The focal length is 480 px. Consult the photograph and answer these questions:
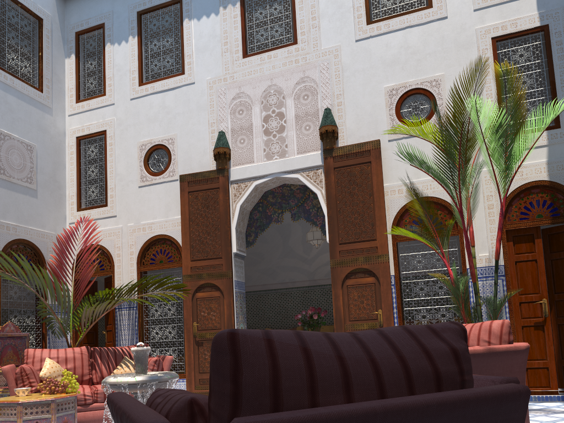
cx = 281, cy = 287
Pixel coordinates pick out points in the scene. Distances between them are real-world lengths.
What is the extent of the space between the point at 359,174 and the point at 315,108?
0.91 m

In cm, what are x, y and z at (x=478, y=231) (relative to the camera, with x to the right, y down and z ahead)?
(179, -52, 439)

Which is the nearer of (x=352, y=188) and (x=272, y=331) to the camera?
(x=272, y=331)

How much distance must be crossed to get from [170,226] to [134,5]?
288 cm

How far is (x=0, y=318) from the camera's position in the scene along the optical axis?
16.7 feet

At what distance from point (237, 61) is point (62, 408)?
4.02m

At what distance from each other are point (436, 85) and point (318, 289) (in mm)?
3429

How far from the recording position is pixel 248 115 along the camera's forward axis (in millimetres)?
5294

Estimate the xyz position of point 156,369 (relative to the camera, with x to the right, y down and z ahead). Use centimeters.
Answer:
(-111, 73, 426)

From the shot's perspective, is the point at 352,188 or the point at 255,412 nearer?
the point at 255,412

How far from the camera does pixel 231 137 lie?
17.5 ft

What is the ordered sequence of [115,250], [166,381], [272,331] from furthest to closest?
[115,250] > [166,381] > [272,331]

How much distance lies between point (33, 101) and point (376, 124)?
159 inches

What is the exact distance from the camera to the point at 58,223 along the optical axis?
234 inches

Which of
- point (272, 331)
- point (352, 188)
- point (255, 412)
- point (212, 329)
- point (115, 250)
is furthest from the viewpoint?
point (115, 250)

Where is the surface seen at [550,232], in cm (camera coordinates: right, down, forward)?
(240, -50, 431)

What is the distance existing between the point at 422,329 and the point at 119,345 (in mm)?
5184

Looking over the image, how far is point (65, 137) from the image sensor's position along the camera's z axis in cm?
618

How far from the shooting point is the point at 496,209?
4.35 meters

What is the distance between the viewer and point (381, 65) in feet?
15.8

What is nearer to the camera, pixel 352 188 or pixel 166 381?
pixel 166 381

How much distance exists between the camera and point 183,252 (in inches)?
209

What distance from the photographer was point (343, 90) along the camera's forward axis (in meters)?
4.94
